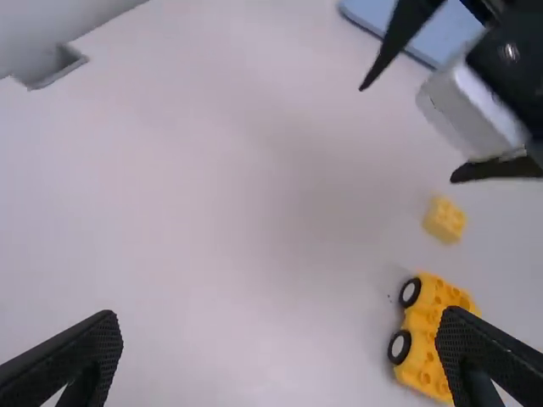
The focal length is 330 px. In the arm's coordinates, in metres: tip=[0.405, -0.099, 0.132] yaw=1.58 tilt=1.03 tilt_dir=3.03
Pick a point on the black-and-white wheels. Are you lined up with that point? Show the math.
Black-and-white wheels: pixel (400, 345)
Where the gripper would land, going straight down: (235, 377)
Error right in the image ≈ 0.127 m
Error up in the image ≈ 0.023 m
Image right, in the arm's axes = (cos(yaw), sin(yaw)) = (cos(1.58), sin(1.58)) = (-0.009, 1.000)
Image up, in the arm's axes = (-sin(yaw), cos(yaw)) = (-1.000, -0.009)
Move = error right * image right + error up * image up = 0.127 * (-0.009, 1.000) + 0.023 * (-1.000, -0.009) = (-0.024, 0.127) m
Target = tip + move = (0.405, -0.099) + (-0.024, 0.127) = (0.381, 0.028) m
Length of the move = sqrt((-0.024)^2 + 0.127^2) = 0.129 m
Lined up (within 0.02 m)? 0.129 >= 0.02, so no
